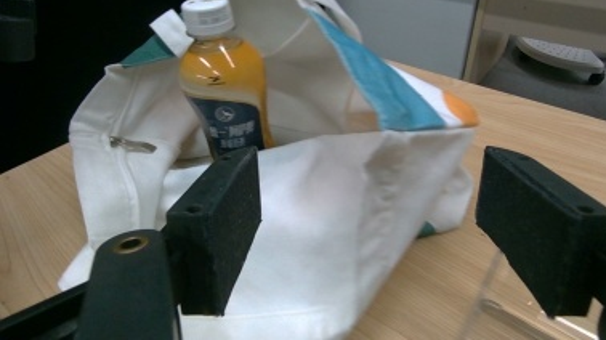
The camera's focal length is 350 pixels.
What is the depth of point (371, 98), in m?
0.175
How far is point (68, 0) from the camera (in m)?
0.737
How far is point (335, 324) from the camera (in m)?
0.193
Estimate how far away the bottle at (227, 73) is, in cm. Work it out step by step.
Physical size ≈ 5.5 cm
Opposite edges: (182, 83), (263, 66)
Size in pixels = √((263 - 182)² + (83 - 66)²) = 83 px
Depth = focal length × physical size / size in pixels = 350 × 5.5 / 83 = 23.2 cm
